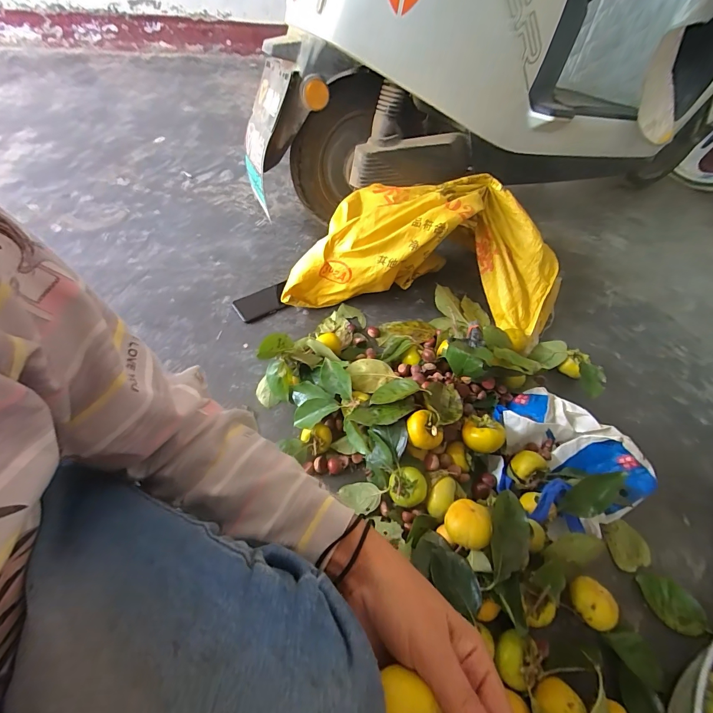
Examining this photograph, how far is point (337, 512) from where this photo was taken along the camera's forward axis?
27.6cm

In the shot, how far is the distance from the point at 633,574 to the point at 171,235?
4.364ft

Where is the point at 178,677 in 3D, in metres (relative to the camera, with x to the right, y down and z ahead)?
(-0.057, 0.102, 0.113)

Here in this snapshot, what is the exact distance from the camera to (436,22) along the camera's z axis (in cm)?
68.6

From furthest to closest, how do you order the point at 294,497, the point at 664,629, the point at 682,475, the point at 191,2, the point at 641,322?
the point at 191,2
the point at 641,322
the point at 682,475
the point at 664,629
the point at 294,497

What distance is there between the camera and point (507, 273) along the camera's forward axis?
2.931 feet

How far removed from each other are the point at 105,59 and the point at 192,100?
0.78m

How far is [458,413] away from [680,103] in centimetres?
120.2

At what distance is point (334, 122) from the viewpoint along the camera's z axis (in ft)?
2.97

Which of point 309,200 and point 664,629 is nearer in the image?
point 664,629

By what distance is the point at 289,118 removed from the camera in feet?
2.70

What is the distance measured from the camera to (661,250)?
122.6 cm

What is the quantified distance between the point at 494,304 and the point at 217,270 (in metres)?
0.74

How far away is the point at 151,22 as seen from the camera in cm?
197.7

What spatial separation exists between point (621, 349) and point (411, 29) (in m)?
0.87

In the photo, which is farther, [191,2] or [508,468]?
[191,2]

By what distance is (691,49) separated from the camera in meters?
0.97

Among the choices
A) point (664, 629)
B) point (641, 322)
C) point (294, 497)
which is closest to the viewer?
point (294, 497)

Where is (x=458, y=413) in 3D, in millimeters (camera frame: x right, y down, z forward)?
(184, 102, 642)

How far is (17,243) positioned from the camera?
0.18 metres

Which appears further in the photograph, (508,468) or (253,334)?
(253,334)

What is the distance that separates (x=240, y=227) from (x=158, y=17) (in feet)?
6.04

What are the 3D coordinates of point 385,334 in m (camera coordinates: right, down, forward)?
(0.070, -0.054, 0.872)
